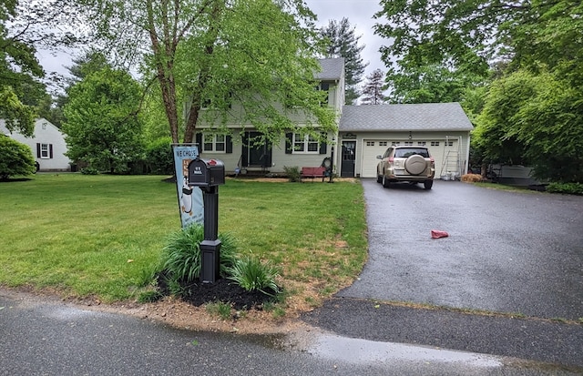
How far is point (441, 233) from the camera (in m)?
5.91
